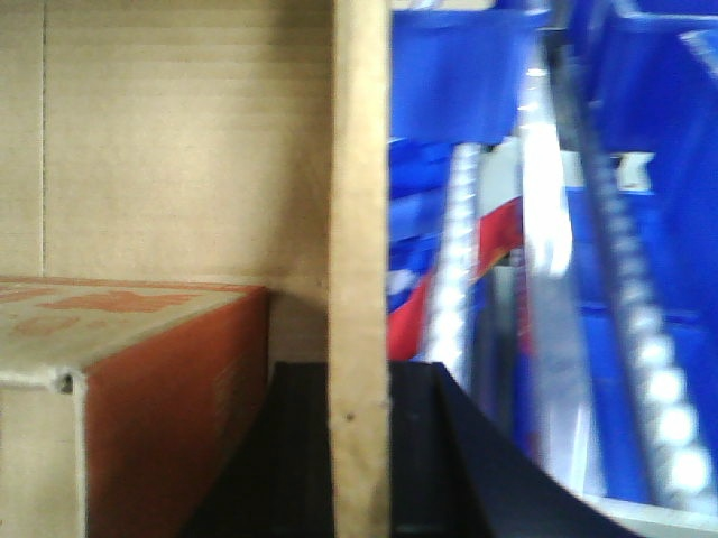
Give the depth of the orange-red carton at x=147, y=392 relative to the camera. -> Approximately 156 millimetres.
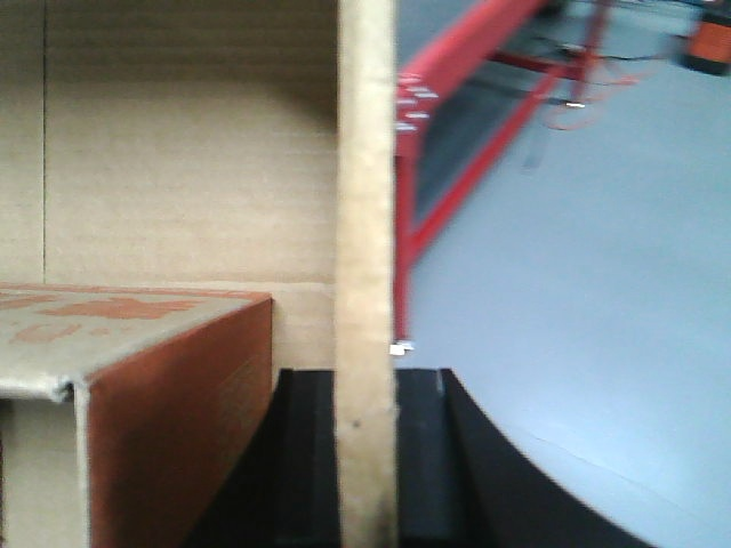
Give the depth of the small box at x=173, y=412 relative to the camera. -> Approximately 168 millimetres.
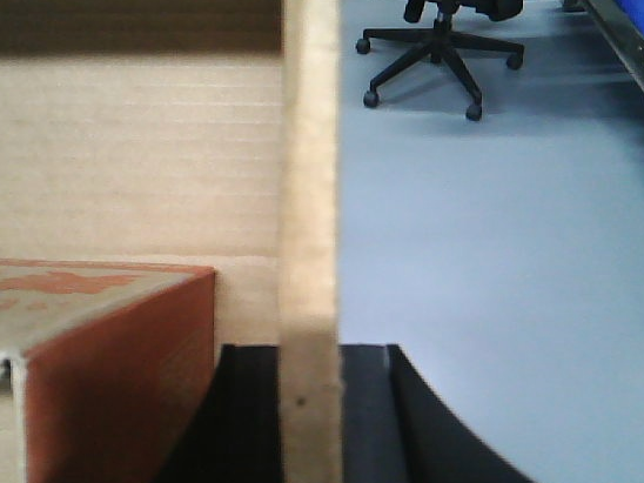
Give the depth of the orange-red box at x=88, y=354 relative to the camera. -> Approximately 158 millimetres.
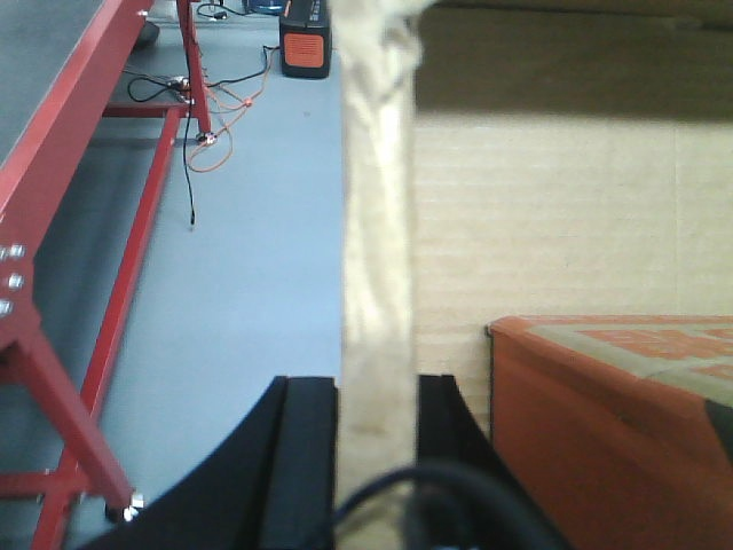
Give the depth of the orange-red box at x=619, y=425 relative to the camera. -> Approximately 189 millimetres.
